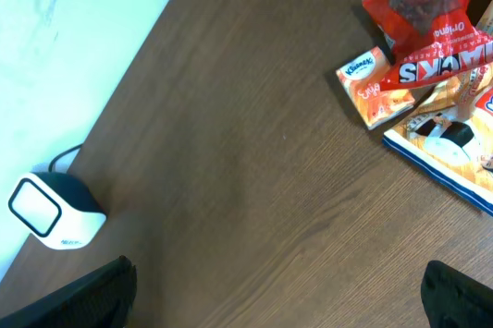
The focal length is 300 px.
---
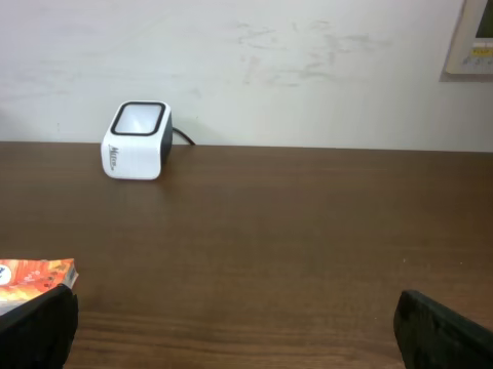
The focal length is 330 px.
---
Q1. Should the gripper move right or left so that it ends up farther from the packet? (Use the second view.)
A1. right

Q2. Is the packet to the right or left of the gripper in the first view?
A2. right

